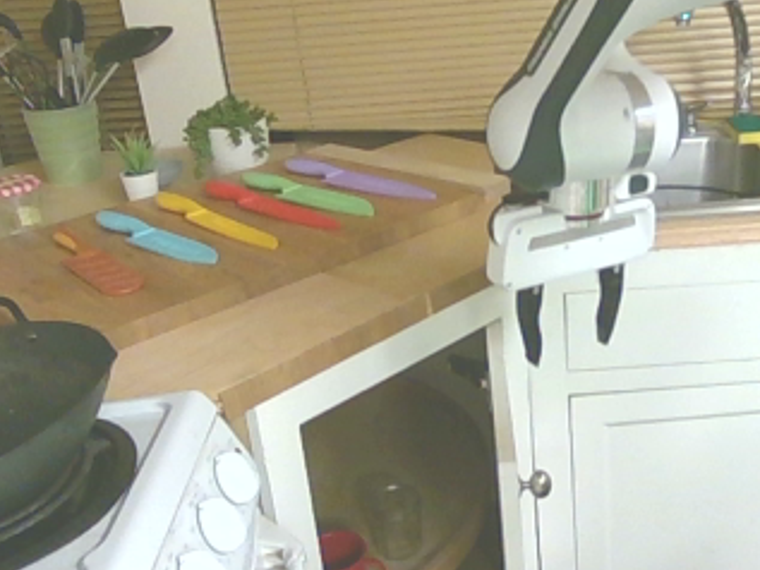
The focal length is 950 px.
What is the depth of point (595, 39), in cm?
71.2
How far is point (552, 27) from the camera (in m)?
0.748
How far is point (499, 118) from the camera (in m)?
0.815
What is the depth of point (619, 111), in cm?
81.8
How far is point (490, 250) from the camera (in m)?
0.956
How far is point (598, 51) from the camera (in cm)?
72.3
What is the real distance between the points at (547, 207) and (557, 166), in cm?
15.3
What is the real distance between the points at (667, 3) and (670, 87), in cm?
16.3
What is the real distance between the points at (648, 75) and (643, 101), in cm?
3.5
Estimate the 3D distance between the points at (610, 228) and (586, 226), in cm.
3.2
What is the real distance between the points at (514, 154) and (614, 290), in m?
0.291
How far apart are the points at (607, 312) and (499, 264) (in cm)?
16.7
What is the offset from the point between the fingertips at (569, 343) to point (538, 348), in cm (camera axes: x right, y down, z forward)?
-3.6, 0.2, -3.8
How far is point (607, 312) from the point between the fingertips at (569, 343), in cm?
5.4
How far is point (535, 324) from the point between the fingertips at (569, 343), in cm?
6.9
